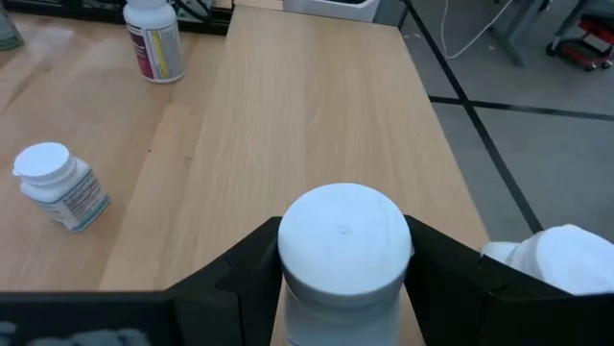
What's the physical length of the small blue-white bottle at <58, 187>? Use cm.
8.7 cm
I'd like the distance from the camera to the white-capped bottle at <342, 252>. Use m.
0.084 m
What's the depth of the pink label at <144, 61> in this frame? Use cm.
44.3 cm
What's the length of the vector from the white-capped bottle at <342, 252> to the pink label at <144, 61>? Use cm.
47.1 cm
